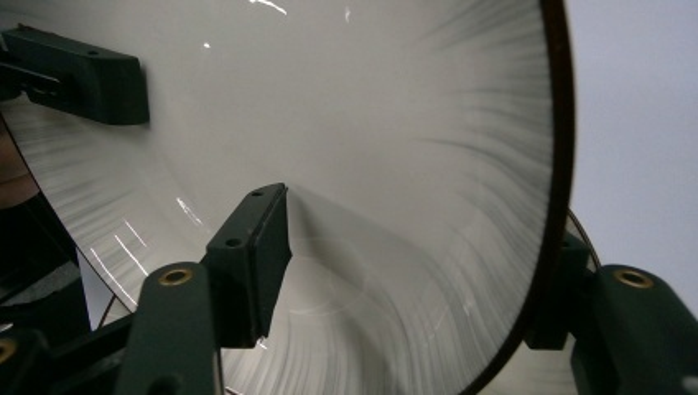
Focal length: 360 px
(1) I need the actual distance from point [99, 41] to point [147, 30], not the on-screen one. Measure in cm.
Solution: Around 1.9 cm.
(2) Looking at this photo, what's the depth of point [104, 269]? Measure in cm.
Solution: Looks like 14.2 cm.
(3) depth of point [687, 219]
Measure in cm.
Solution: Estimated at 15.1 cm.
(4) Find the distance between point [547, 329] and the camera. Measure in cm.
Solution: It's 7.0 cm away.
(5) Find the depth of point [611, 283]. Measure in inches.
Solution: About 2.4 in from the camera.
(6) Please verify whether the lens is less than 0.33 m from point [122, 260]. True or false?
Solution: True.
